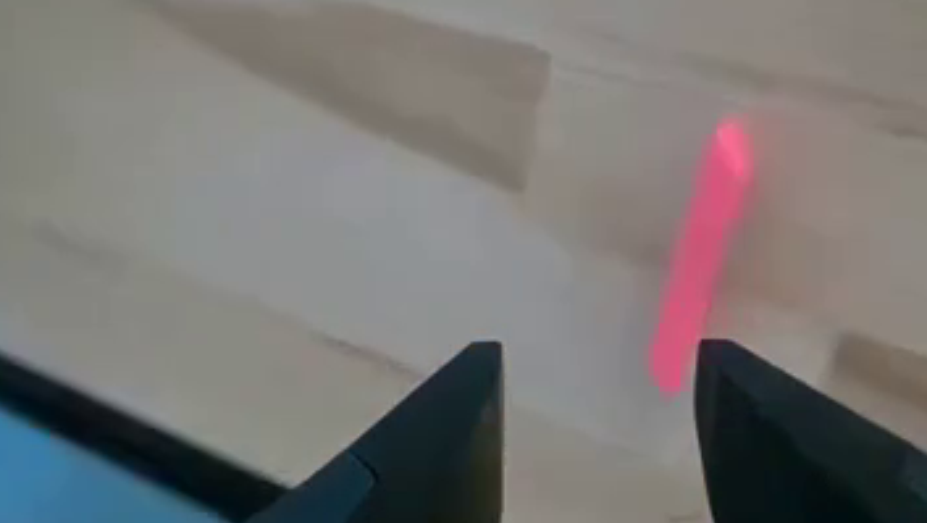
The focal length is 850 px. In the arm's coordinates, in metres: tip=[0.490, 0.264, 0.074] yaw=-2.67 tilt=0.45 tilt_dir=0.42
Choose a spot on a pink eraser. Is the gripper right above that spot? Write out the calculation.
Pink eraser: at (726, 166)
Spot straight below the gripper: (736, 222)
Gap right in the picture ≈ -0.003 m
Gap up in the picture ≈ 0.012 m
Picture right, in the arm's axes = (cos(yaw), sin(yaw)) = (cos(-2.67), sin(-2.67)) = (-0.891, -0.454)
Picture up, in the arm's axes = (-sin(yaw), cos(yaw)) = (0.454, -0.891)
Move = gap right · picture right + gap up · picture up = -0.003 · (-0.891, -0.454) + 0.012 · (0.454, -0.891) = (0.008, -0.009) m
Goal = tip + move = (0.490, 0.264) + (0.008, -0.009) = (0.498, 0.255) m
Length of the move = √(0.008² + (-0.009)²) = 0.012 m
Lined up (within 0.02 m)? 0.012 < 0.02, so yes
